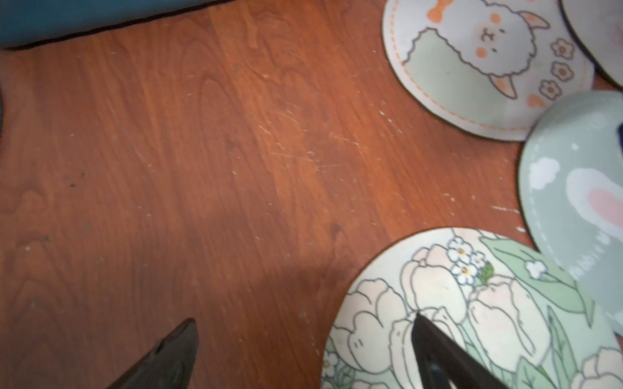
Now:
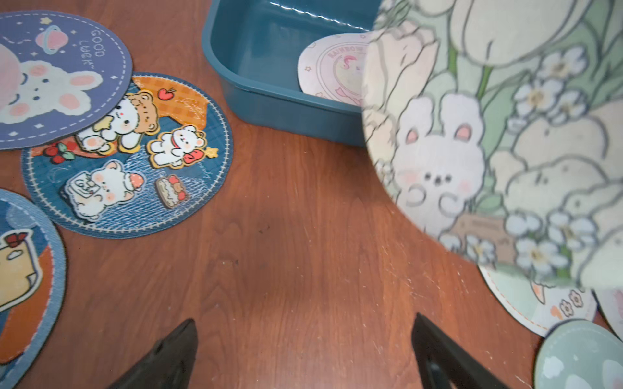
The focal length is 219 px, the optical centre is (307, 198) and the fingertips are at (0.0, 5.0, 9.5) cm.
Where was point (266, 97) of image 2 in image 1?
out of view
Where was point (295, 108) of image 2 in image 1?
out of view
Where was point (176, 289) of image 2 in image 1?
out of view
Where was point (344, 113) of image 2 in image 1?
out of view
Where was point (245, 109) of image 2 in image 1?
out of view
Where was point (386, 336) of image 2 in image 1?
[293, 237]
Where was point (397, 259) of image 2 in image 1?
[285, 133]
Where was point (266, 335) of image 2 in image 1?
[116, 311]
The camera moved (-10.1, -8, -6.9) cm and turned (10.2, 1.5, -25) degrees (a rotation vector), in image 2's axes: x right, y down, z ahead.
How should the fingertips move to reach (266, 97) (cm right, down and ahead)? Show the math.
In image 1: out of view, so can't triangulate
Estimated depth ≈ 20.2 cm
Right of the camera ≈ -3.8 cm
Down from the camera ≈ -8.8 cm
Offset = (right, down, depth) − fingertips = (-3.8, -8.8, 20.2) − (0.0, 5.0, 9.5) = (-3.8, -13.8, 10.7) cm
Between the fingers? no
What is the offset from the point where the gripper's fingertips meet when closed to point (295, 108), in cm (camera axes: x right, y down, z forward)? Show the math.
In image 1: out of view, so can't triangulate
Estimated depth ≈ 21.0 cm
Right of the camera ≈ -1.1 cm
Down from the camera ≈ -8.2 cm
Offset = (right, down, depth) − fingertips = (-1.1, -8.2, 21.0) − (0.0, 5.0, 9.5) = (-1.1, -13.2, 11.5) cm
Between the fingers? no
